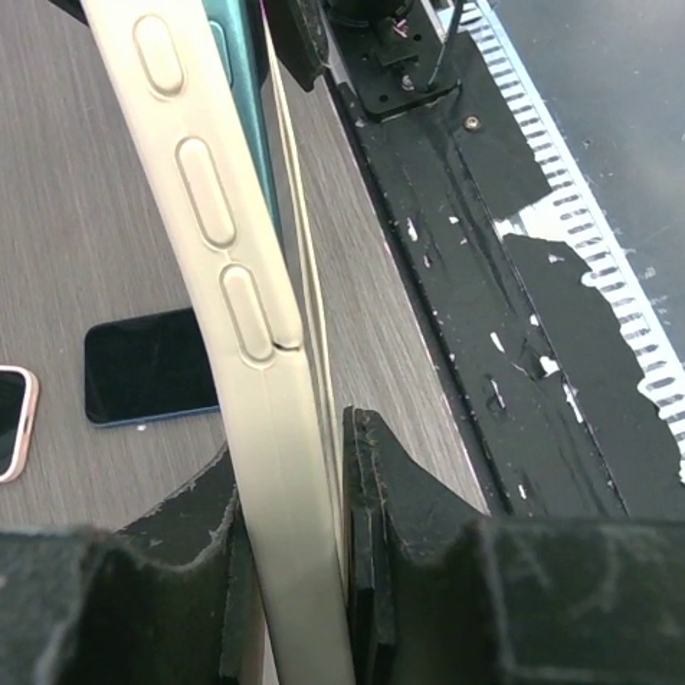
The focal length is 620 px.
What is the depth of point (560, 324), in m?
0.386
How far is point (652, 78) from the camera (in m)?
0.428
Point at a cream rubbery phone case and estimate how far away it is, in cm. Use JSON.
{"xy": [153, 36], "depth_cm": 7.1}
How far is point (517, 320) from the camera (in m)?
0.393
